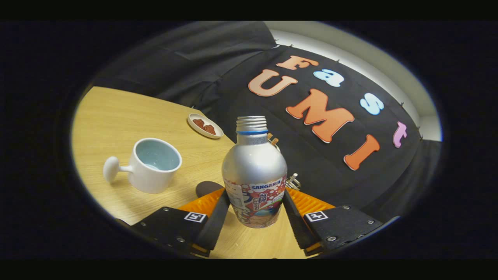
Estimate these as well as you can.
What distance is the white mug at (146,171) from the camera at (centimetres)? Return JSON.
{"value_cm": 11.9}

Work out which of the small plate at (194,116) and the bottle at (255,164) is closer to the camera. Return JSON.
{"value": "bottle"}

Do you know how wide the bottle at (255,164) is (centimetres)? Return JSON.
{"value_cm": 5.9}

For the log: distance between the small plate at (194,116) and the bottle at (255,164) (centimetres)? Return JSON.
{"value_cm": 61.5}

